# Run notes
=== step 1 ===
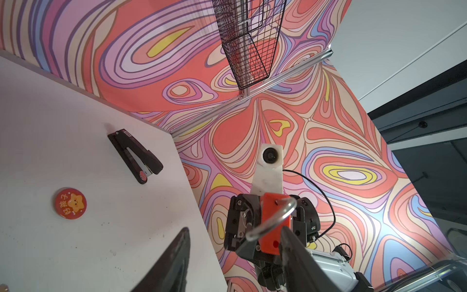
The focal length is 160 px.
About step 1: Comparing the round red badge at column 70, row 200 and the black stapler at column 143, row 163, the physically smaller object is the round red badge.
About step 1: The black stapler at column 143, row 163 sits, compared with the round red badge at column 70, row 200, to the right in the photo.
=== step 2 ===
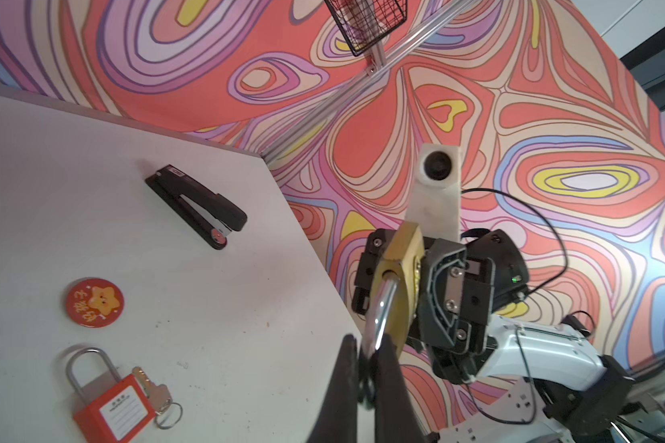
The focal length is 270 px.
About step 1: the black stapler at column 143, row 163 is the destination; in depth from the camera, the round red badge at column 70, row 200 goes farther
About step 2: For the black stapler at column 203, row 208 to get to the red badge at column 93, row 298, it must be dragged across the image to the left.
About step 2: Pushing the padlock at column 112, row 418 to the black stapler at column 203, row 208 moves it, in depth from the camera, farther
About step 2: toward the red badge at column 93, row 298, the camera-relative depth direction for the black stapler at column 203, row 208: closer
